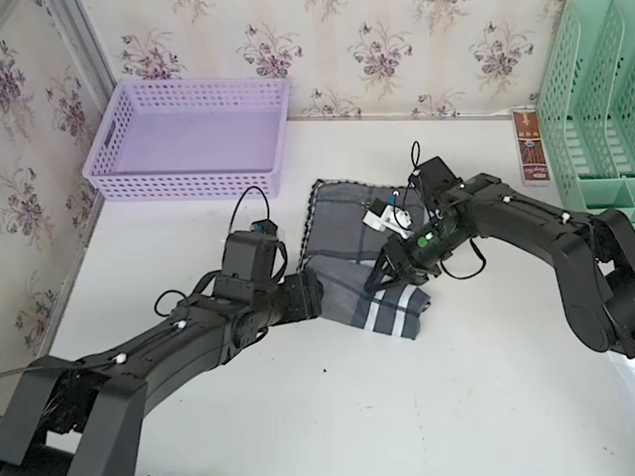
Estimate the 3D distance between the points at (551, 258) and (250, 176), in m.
0.598
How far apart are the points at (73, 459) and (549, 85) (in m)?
0.981
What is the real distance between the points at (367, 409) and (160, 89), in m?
0.744
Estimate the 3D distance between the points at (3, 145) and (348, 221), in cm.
54.9
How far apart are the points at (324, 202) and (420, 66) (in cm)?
33.1
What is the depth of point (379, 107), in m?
1.254
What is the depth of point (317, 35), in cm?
112.9
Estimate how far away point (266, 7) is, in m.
1.080
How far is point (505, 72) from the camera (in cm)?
120.5
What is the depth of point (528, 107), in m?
1.270
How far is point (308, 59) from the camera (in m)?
1.166
